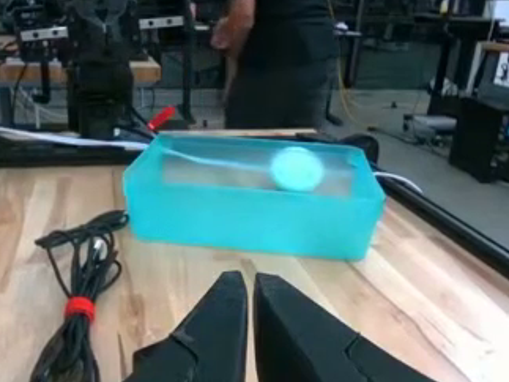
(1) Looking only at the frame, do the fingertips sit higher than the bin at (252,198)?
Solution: No.
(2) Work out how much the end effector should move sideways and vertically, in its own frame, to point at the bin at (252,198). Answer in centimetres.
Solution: Move the gripper 2.7 centimetres to the right and 9.5 centimetres down.
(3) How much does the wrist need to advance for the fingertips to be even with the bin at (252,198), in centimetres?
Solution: 34.9 centimetres or so.
